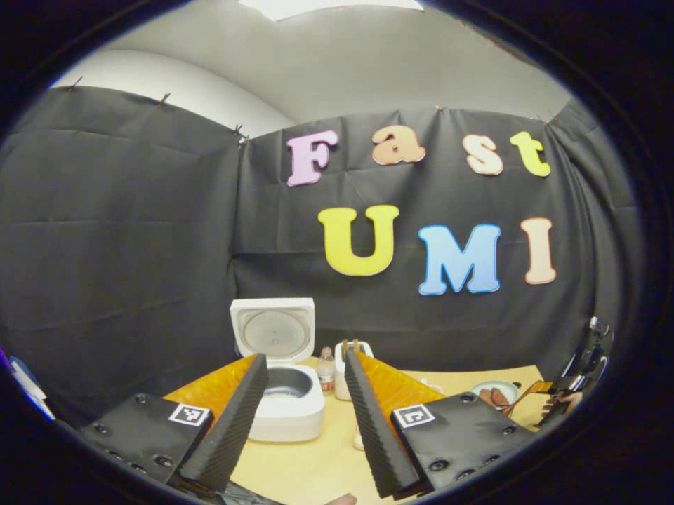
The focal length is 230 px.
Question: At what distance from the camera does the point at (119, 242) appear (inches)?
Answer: 22.6 inches or so.

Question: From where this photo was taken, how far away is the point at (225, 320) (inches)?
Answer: 42.6 inches.

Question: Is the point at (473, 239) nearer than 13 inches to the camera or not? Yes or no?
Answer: no

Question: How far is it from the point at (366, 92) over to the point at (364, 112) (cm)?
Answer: Just about 144.5 centimetres.

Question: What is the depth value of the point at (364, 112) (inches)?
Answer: It's 39.2 inches away.

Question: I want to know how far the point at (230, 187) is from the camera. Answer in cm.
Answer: Around 120.8 centimetres.

